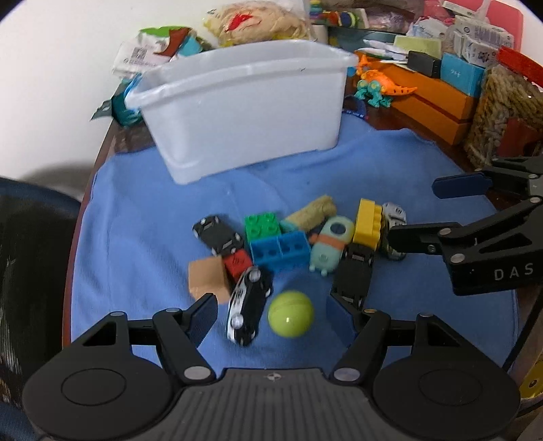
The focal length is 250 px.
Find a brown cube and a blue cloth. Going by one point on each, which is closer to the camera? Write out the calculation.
Brown cube: pixel (206, 273), depth ≈ 19.0 cm
Blue cloth: pixel (136, 248), depth ≈ 24.5 cm
Depths: 19.0 < 24.5
Closer: brown cube
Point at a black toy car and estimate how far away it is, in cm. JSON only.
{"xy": [253, 287], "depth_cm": 18.3}
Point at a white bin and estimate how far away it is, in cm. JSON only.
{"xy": [217, 111], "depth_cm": 24.2}
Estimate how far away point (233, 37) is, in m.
0.429
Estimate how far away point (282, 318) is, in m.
0.166
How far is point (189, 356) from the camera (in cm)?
6.8
